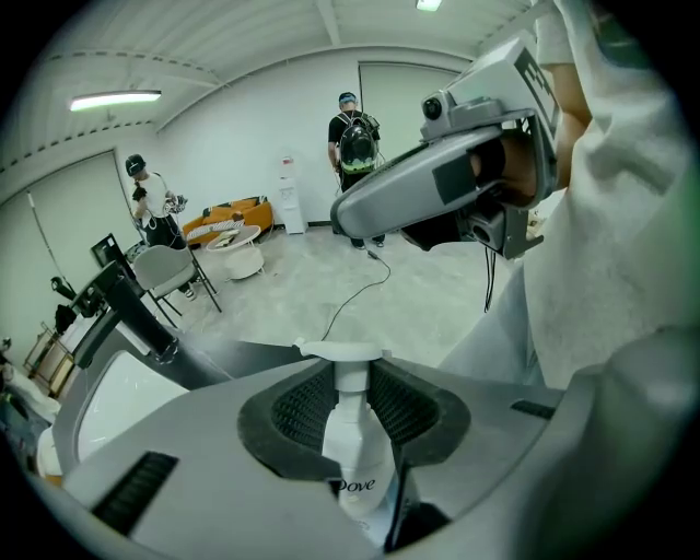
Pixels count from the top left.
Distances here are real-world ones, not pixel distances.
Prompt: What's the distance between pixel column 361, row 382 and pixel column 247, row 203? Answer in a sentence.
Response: The segment joining pixel column 361, row 382 and pixel column 247, row 203 has a length of 3.374 meters.

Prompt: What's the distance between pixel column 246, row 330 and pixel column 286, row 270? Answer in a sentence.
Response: The segment joining pixel column 246, row 330 and pixel column 286, row 270 has a length of 0.835 meters.

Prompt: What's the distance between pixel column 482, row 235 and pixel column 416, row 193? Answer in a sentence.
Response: The segment joining pixel column 482, row 235 and pixel column 416, row 193 has a length of 0.089 meters.

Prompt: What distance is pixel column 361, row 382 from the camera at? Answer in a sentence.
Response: The distance from the camera to pixel column 361, row 382 is 0.095 meters.

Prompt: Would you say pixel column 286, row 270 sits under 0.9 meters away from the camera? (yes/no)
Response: no

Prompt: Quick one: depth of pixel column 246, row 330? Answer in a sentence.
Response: The camera is separated from pixel column 246, row 330 by 1.170 meters.

